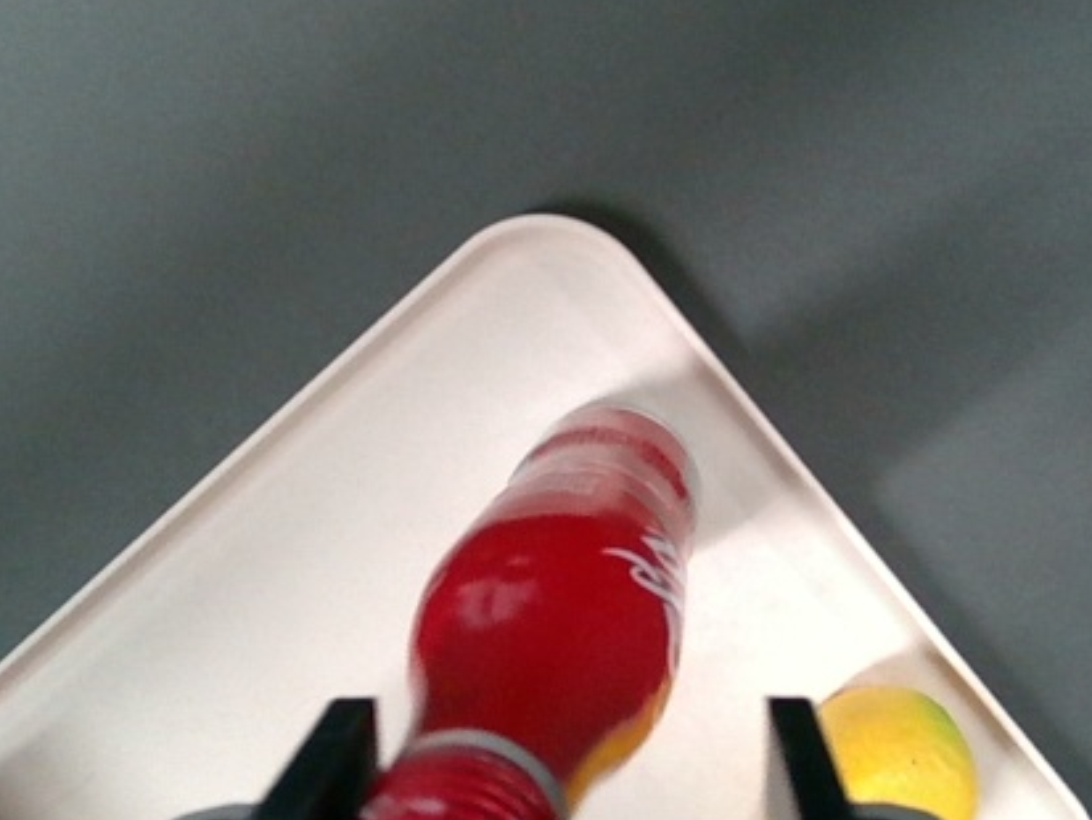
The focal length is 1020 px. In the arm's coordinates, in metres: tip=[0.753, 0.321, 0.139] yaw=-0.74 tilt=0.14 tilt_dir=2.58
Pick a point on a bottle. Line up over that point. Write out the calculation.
Bottle: pixel (548, 617)
Spot straight below the gripper: (558, 743)
Offset right in the picture ≈ -0.004 m
Offset up in the picture ≈ 0.016 m
Picture right, in the arm's axes = (cos(yaw), sin(yaw)) = (cos(-0.74), sin(-0.74)) = (0.738, -0.674)
Picture up, in the arm's axes = (-sin(yaw), cos(yaw)) = (0.674, 0.738)
Move = offset right × picture right + offset up × picture up = -0.004 × (0.738, -0.674) + 0.016 × (0.674, 0.738) = (0.008, 0.015) m
Target = tip + move = (0.753, 0.321) + (0.008, 0.015) = (0.761, 0.336) m
Length of the move = √(0.008² + 0.015²) = 0.017 m
Lined up before moving (within 0.02 m)? 0.017 < 0.02, so yes
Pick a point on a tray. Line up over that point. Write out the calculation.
Tray: pixel (167, 689)
Spot straight below the gripper: (558, 743)
Offset right in the picture ≈ -0.165 m
Offset up in the picture ≈ -0.068 m (as if seen from straight overhead; perspective puts the point's pixel above the landing spot)
Picture right, in the arm's axes = (cos(yaw), sin(yaw)) = (cos(-0.74), sin(-0.74)) = (0.738, -0.674)
Picture up, in the arm's axes = (-sin(yaw), cos(yaw)) = (0.674, 0.738)
Move = offset right × picture right + offset up × picture up = -0.165 × (0.738, -0.674) + (-0.068) × (0.674, 0.738) = (-0.168, 0.061) m
Target = tip + move = (0.753, 0.321) + (-0.168, 0.061) = (0.585, 0.382) m
Length of the move = √((-0.168)² + 0.061²) = 0.179 m
Lined up before moving (within 0.02 m)? 0.179 ≥ 0.02, so no
